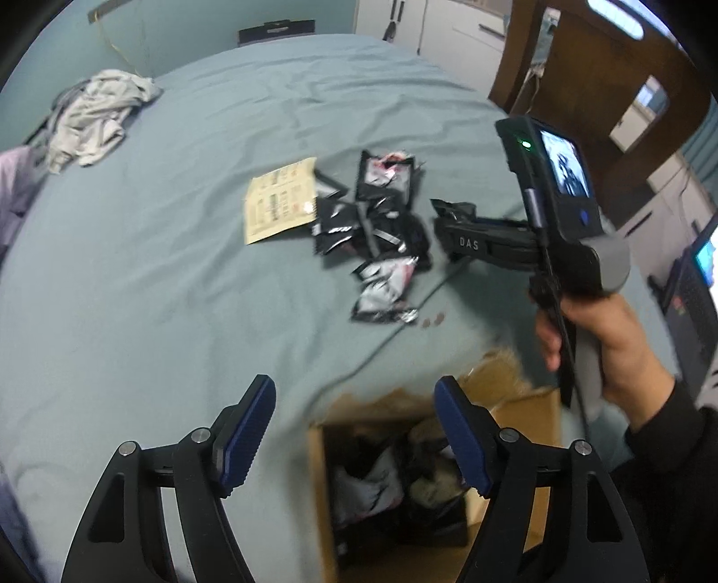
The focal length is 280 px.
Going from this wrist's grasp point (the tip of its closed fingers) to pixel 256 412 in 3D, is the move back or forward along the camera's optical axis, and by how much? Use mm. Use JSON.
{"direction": "back", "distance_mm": 39}

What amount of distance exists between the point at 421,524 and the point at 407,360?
5.44 inches

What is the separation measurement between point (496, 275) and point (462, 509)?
0.229 metres

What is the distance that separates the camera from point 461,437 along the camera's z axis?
8.2cm

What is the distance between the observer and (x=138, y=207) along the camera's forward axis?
0.250 metres

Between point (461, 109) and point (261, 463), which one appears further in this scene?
point (461, 109)

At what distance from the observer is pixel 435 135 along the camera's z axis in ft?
1.142

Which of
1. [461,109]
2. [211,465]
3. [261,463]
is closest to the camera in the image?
[211,465]

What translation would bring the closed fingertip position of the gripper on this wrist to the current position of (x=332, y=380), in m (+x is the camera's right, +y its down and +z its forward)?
(-0.018, 0.025, 0.082)

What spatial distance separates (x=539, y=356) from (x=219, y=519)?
0.990 feet

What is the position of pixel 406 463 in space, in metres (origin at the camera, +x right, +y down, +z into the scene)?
(0.035, 0.110, 0.167)

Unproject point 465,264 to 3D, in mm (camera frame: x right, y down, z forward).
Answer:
(113, -42, 268)

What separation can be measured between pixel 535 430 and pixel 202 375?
0.897 ft

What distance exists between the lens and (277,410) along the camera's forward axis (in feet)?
0.651

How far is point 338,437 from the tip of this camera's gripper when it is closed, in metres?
0.082

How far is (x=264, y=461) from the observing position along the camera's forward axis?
0.182 m

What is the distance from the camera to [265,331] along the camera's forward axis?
0.220 meters

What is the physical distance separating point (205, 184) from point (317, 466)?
0.310 metres

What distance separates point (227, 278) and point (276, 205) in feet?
0.272

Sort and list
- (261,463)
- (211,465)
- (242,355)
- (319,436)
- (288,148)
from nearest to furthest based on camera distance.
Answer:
(211,465), (319,436), (261,463), (242,355), (288,148)

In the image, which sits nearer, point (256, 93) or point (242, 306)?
point (242, 306)

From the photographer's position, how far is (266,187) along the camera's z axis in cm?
25.6

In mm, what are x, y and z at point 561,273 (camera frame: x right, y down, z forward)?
(120, -19, 128)

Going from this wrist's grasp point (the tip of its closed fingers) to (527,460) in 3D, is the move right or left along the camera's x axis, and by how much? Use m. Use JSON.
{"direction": "right", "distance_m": 0.049}

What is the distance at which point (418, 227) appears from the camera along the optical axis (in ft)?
0.805

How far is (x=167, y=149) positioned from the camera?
0.959 ft

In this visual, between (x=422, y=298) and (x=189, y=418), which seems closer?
(x=189, y=418)
